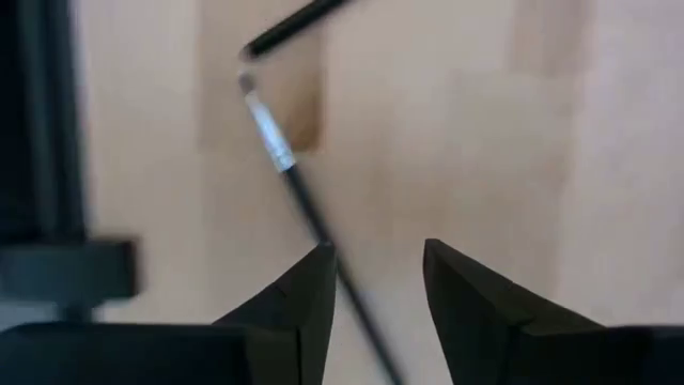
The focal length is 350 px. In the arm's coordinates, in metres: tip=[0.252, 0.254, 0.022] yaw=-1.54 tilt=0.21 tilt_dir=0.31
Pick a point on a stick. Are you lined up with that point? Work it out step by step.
Stick: pixel (305, 209)
Going straight down, the gripper lands at: (374, 229)
Error right in the image ≈ -0.028 m
Error up in the image ≈ 0.009 m
Image right, in the arm's axes = (cos(yaw), sin(yaw)) = (cos(-1.54), sin(-1.54)) = (0.031, -1.000)
Image up, in the arm's axes = (-sin(yaw), cos(yaw)) = (1.000, 0.031)
Move = error right × image right + error up × image up = -0.028 × (0.031, -1.000) + 0.009 × (1.000, 0.031) = (0.008, 0.028) m
Target = tip + move = (0.252, 0.254) + (0.008, 0.028) = (0.260, 0.282) m
Length of the move = √(0.008² + 0.028²) = 0.029 m
Lined up (within 0.02 m)? 0.029 ≥ 0.02, so no
